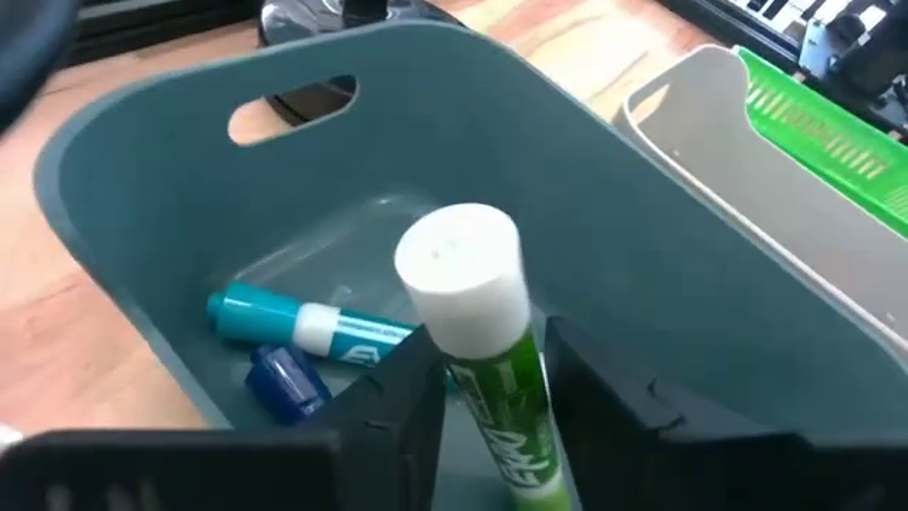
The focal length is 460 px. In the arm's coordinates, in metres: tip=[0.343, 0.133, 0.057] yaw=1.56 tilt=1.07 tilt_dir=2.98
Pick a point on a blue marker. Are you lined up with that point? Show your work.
Blue marker: at (260, 317)
Going straight down, the gripper lands at: (434, 437)
Offset right in the picture ≈ -0.064 m
Offset up in the picture ≈ 0.027 m
Picture right, in the arm's axes = (cos(yaw), sin(yaw)) = (cos(1.56), sin(1.56)) = (0.011, 1.000)
Picture up, in the arm's axes = (-sin(yaw), cos(yaw)) = (-1.000, 0.011)
Move = offset right × picture right + offset up × picture up = -0.064 × (0.011, 1.000) + 0.027 × (-1.000, 0.011) = (-0.028, -0.064) m
New position = tip + move = (0.343, 0.133) + (-0.028, -0.064) = (0.315, 0.069) m
Distance to move = √((-0.028)² + (-0.064)²) = 0.070 m
Lined up (within 0.02 m)? 0.070 ≥ 0.02, so no
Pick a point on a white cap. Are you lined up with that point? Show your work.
White cap: at (458, 284)
Going straight down, the gripper lands at: (434, 437)
Offset right in the picture ≈ -0.022 m, ignoring height (the point only appears right of the landing spot because of the viewpoint)
Offset up in the picture ≈ -0.017 m, ignoring height (the point only appears above the landing spot because of the viewpoint)
Picture right, in the arm's axes = (cos(yaw), sin(yaw)) = (cos(1.56), sin(1.56)) = (0.011, 1.000)
Picture up, in the arm's axes = (-sin(yaw), cos(yaw)) = (-1.000, 0.011)
Move = offset right × picture right + offset up × picture up = -0.022 × (0.011, 1.000) + (-0.017) × (-1.000, 0.011) = (0.017, -0.022) m
New position = tip + move = (0.343, 0.133) + (0.017, -0.022) = (0.360, 0.111) m
Distance to move = √(0.017² + (-0.022)²) = 0.028 m
Lined up (within 0.02 m)? 0.028 ≥ 0.02, so no
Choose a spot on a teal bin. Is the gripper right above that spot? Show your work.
Teal bin: at (185, 212)
Going straight down, the gripper lands at: (434, 437)
Offset right in the picture ≈ -0.091 m
Offset up in the picture ≈ 0.047 m
Picture right, in the arm's axes = (cos(yaw), sin(yaw)) = (cos(1.56), sin(1.56)) = (0.011, 1.000)
Picture up, in the arm's axes = (-sin(yaw), cos(yaw)) = (-1.000, 0.011)
Move = offset right × picture right + offset up × picture up = -0.091 × (0.011, 1.000) + 0.047 × (-1.000, 0.011) = (-0.048, -0.090) m
New position = tip + move = (0.343, 0.133) + (-0.048, -0.090) = (0.295, 0.043) m
Distance to move = √((-0.048)² + (-0.090)²) = 0.102 m
Lined up (within 0.02 m)? 0.102 ≥ 0.02, so no
